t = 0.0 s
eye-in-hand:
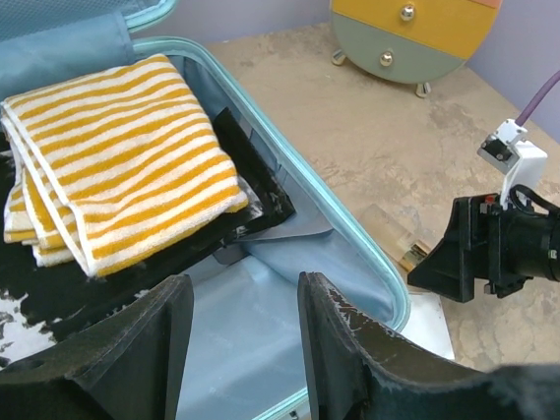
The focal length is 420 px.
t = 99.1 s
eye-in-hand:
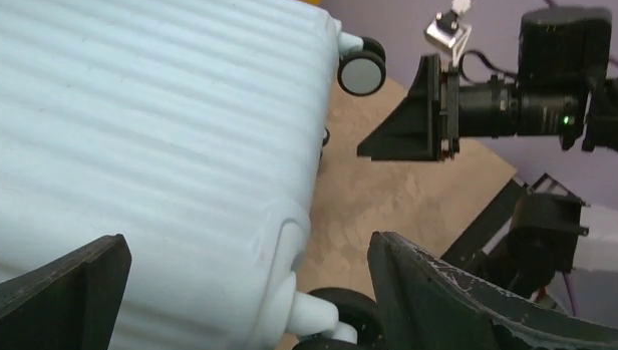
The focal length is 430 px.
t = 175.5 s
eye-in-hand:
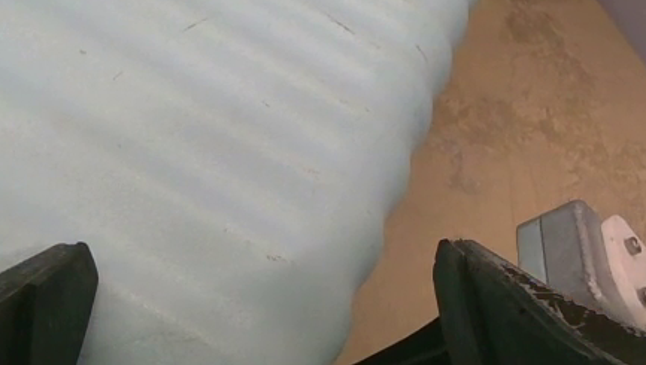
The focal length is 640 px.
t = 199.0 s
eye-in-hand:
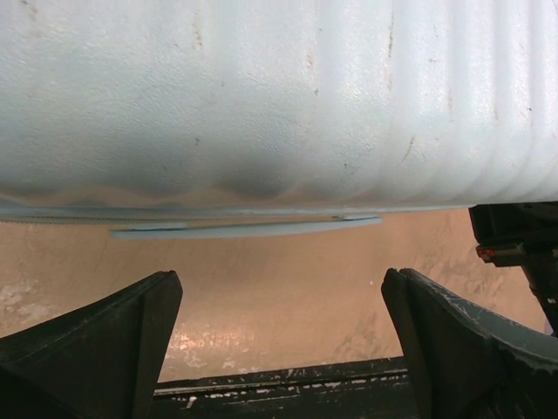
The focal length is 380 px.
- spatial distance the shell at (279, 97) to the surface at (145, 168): 3.9 cm
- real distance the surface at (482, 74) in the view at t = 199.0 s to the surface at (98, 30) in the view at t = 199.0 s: 12.8 cm
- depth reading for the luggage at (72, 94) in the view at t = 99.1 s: 27.7 cm
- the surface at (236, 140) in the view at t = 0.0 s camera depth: 47.1 cm
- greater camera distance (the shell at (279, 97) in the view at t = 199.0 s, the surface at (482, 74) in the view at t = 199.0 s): the surface at (482, 74) in the view at t = 199.0 s
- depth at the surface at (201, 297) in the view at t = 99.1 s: 22.4 cm
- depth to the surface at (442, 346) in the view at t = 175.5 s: 26.9 cm
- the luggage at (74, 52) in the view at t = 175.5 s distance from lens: 18.1 cm
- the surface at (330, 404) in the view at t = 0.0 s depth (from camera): 9.6 cm
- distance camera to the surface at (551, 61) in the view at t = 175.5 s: 69.1 cm
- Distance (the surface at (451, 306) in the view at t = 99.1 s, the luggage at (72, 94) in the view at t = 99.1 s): 27.8 cm
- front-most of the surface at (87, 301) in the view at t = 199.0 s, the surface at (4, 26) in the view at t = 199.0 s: the surface at (4, 26) in the view at t = 199.0 s
